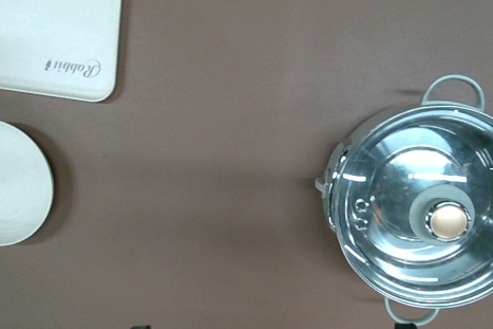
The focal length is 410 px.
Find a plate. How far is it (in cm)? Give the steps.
Position in the image: (6, 176)
Endpoints: (7, 124), (7, 244)
Size in the image = 244 - 124 = 120 px
True size ~ 19.1 cm
Distance from the camera = focal length * true size / size in the image = 410 * 19.1 / 120 = 65.3 cm
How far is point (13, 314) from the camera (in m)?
0.68
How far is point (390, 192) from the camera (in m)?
0.55
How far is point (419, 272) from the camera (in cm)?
53.0
